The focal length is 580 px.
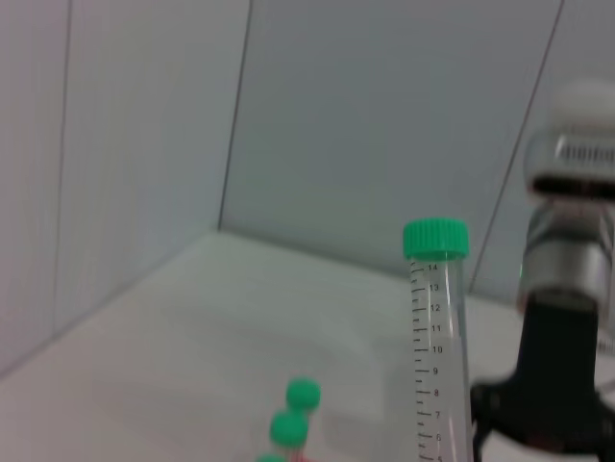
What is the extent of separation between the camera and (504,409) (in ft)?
1.023

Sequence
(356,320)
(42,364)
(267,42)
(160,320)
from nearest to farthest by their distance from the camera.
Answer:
(42,364) → (160,320) → (356,320) → (267,42)

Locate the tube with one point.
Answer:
[437,356]

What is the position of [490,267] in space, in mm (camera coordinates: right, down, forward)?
(263, 47, 817)

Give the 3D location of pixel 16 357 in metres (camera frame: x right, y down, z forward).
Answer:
(-0.240, 0.105, 0.499)

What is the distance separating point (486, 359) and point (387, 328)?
114mm

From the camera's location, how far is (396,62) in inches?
29.67

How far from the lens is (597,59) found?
708 millimetres

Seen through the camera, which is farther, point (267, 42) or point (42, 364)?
point (267, 42)

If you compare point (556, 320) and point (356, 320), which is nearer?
point (556, 320)

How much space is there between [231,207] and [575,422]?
2.078 ft

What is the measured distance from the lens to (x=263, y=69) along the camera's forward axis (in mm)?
793

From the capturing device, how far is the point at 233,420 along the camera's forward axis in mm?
489

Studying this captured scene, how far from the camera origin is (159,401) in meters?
0.492

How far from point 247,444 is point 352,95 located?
1.581 feet

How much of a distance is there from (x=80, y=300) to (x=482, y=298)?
0.538 m

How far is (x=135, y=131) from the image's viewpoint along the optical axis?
0.574 metres

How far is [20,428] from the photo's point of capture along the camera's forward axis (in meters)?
0.437
